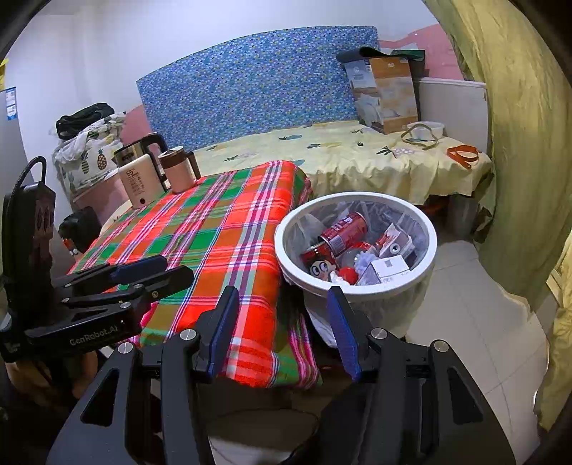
**Check which of pixel [94, 297] and the round white plastic bin seen at [356, 290] is farther from the camera.
a. the round white plastic bin seen at [356, 290] b. pixel [94, 297]**
a. the round white plastic bin seen at [356, 290]

**The round white plastic bin seen at [356, 290] from pixel [320, 277], distance?
a. 2.9 inches b. 5.0 inches c. 8.8 inches**
b. 5.0 inches

**What distance separates pixel [291, 133] from the camera?
a. 99.0 inches b. 56.4 inches**
b. 56.4 inches

**For pixel [220, 120] and pixel [305, 364], whose distance to the camera is larger?
a. pixel [220, 120] b. pixel [305, 364]**
a. pixel [220, 120]

